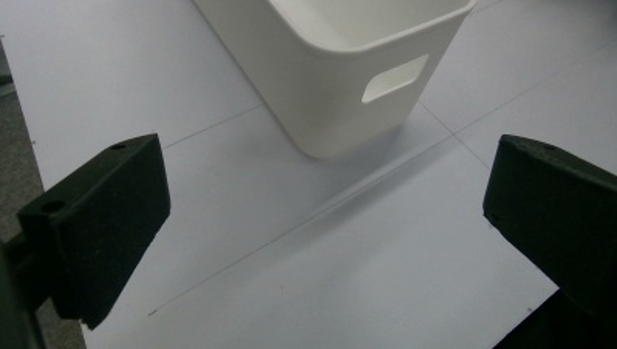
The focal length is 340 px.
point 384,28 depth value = 23.0 cm.
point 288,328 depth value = 16.8 cm.
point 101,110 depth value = 23.2 cm.
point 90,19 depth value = 28.1 cm.
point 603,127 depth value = 24.9 cm.
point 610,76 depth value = 27.8 cm.
